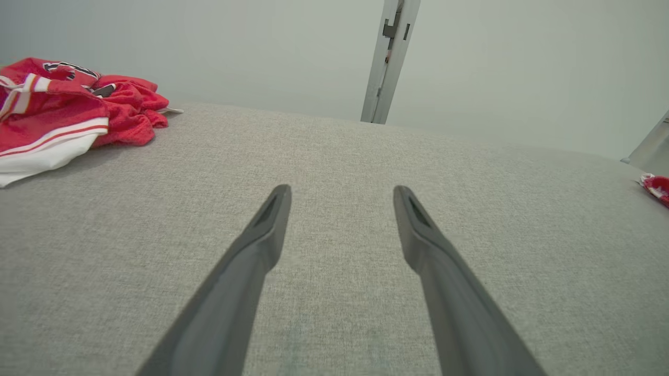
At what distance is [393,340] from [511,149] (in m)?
0.406

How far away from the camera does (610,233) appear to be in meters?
0.268

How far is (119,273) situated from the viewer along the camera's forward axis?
0.165m

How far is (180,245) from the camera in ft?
0.611

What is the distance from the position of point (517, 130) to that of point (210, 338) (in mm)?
966

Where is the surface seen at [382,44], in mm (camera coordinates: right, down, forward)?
(117, -332, 622)

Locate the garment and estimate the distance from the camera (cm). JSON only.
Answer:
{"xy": [63, 110], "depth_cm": 23.6}

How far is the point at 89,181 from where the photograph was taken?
0.735 ft

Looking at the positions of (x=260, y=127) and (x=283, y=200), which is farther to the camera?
(x=260, y=127)

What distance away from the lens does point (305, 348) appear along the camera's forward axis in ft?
0.489

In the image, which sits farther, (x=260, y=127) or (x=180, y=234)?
(x=260, y=127)

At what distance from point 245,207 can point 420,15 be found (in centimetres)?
61.4

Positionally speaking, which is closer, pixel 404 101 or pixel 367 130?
pixel 367 130

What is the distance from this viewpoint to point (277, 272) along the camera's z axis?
0.596ft

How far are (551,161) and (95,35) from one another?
0.975m

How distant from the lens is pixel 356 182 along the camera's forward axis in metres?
0.272

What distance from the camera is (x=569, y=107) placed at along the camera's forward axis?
0.749m

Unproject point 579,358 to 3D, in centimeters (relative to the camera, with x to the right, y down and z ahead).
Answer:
(16.9, 12.5, 16.3)
